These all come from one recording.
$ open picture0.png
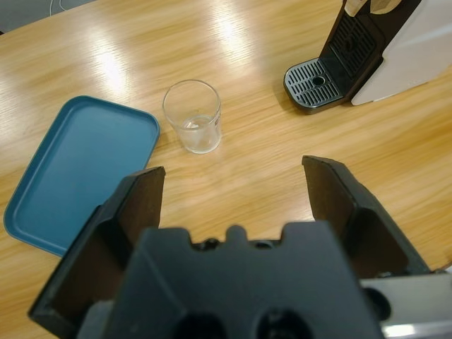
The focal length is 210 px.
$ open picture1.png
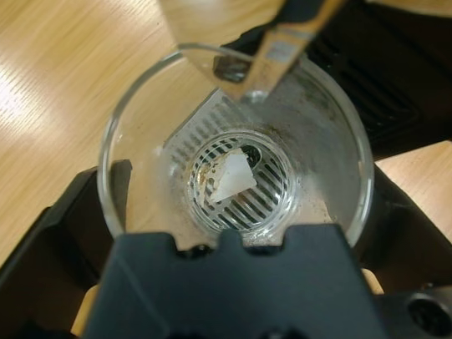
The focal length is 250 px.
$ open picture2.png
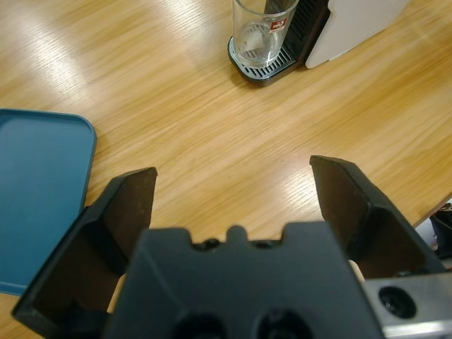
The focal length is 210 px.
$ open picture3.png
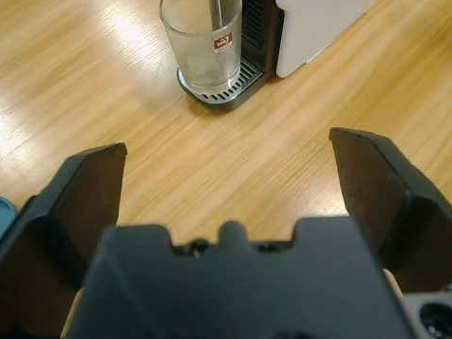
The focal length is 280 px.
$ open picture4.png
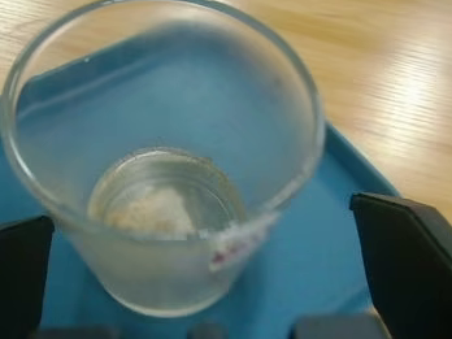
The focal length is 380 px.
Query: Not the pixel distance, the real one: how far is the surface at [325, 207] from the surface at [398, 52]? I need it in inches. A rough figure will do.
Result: 5 inches
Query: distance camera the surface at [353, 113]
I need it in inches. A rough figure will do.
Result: 9 inches
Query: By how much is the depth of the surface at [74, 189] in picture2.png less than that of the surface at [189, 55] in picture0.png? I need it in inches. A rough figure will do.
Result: 4 inches
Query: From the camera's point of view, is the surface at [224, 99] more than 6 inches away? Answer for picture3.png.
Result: Yes
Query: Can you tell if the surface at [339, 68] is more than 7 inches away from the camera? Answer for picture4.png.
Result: Yes
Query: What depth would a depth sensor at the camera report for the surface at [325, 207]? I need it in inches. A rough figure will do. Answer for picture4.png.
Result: 7 inches
